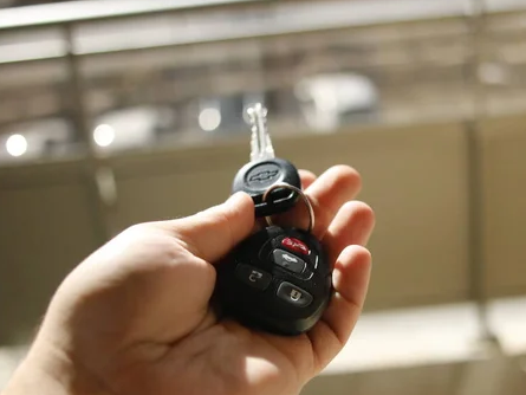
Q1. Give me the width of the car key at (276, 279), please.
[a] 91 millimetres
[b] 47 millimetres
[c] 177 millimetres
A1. b

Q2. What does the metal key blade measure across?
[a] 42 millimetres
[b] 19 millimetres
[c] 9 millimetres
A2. c

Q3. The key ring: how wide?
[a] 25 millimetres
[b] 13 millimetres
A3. a

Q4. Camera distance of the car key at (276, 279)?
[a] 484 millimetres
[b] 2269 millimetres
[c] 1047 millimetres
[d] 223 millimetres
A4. a

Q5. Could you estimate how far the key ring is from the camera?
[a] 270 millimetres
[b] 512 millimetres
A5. b

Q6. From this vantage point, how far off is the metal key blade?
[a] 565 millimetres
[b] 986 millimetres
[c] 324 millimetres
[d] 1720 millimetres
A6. a

